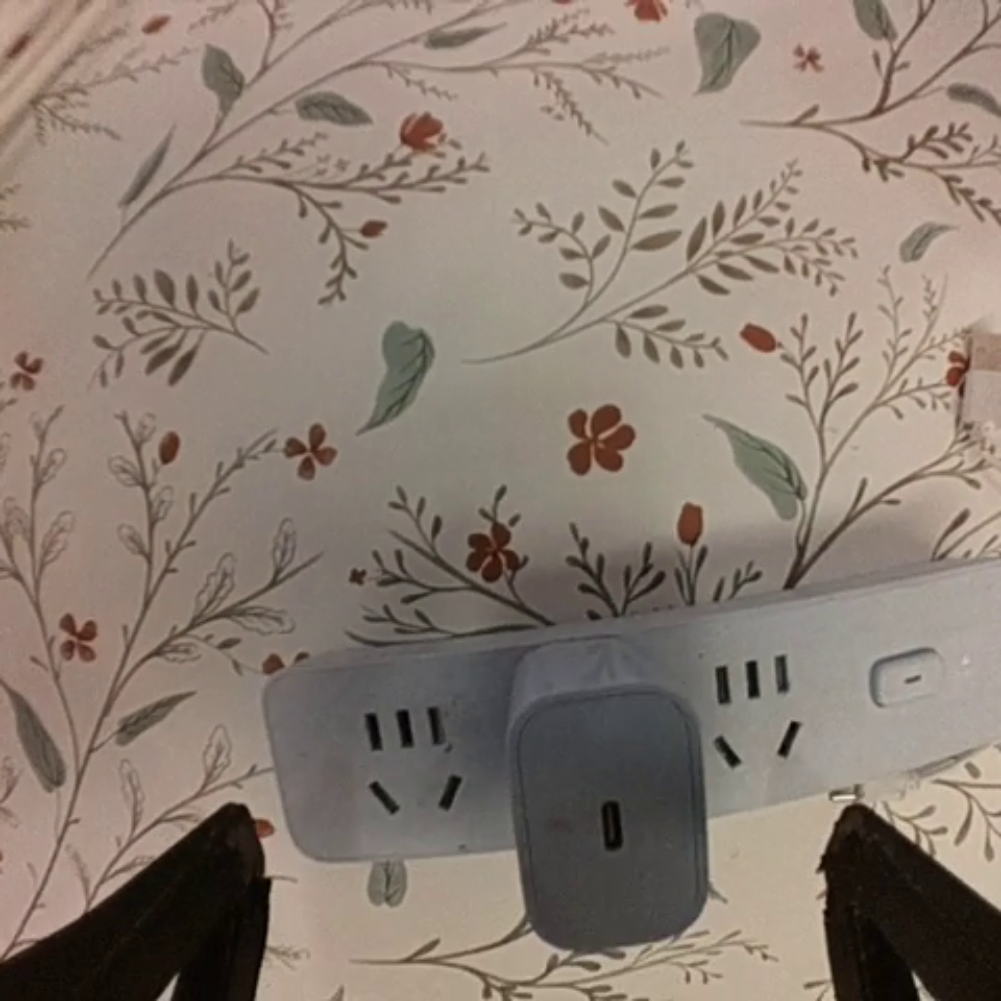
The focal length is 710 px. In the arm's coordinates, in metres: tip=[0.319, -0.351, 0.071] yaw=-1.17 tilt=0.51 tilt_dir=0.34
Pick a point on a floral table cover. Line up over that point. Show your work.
Floral table cover: pixel (365, 322)
Going straight down, the gripper lands at: (544, 857)
Error right in the image ≈ -0.041 m
Error up in the image ≈ 0.098 m
Image right, in the arm's axes = (cos(yaw), sin(yaw)) = (cos(-1.17), sin(-1.17)) = (0.390, -0.921)
Image up, in the arm's axes = (-sin(yaw), cos(yaw)) = (0.921, 0.390)
Move = error right · image right + error up · image up = -0.041 · (0.390, -0.921) + 0.098 · (0.921, 0.390) = (0.074, 0.076) m
New position = tip + move = (0.319, -0.351) + (0.074, 0.076) = (0.393, -0.275) m
Distance to move = √(0.074² + 0.076²) = 0.106 m
Lined up before the move (within 0.02 m)? 0.106 ≥ 0.02, so no
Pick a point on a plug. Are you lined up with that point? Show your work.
Plug: pixel (601, 741)
Going straight down, the gripper lands at: (544, 857)
Error right in the image ≈ 0.008 m
Error up in the image ≈ 0.018 m
Image right, in the arm's axes = (cos(yaw), sin(yaw)) = (cos(-1.17), sin(-1.17)) = (0.390, -0.921)
Image up, in the arm's axes = (-sin(yaw), cos(yaw)) = (0.921, 0.390)
Move = error right · image right + error up · image up = 0.008 · (0.390, -0.921) + 0.018 · (0.921, 0.390) = (0.020, 0.000) m
New position = tip + move = (0.319, -0.351) + (0.020, 0.000) = (0.339, -0.351) m
Distance to move = √(0.020² + 0.000²) = 0.02000 m
Lined up (within 0.02 m)? 0.02000 ≥ 0.02, so no
